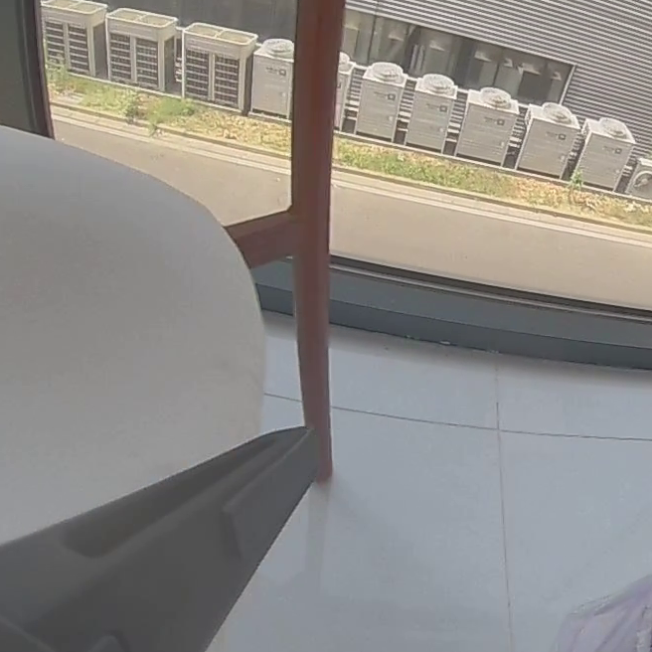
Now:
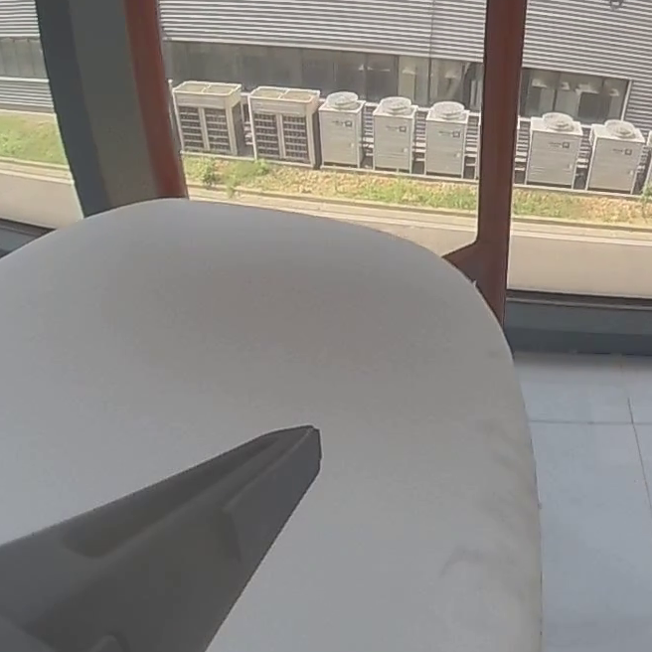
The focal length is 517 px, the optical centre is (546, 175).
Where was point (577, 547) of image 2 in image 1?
[414, 563]
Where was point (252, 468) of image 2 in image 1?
on the gripper
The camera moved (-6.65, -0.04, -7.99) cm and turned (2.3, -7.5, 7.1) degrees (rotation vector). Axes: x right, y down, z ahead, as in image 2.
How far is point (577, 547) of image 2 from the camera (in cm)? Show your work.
Same point in image 1: (414, 563)
Lens distortion: too large to triangulate
Estimated depth ≈ 53.8 cm
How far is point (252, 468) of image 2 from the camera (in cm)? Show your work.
Same point in image 1: it moves with the camera, so can't triangulate
Estimated depth ≈ 7.2 cm
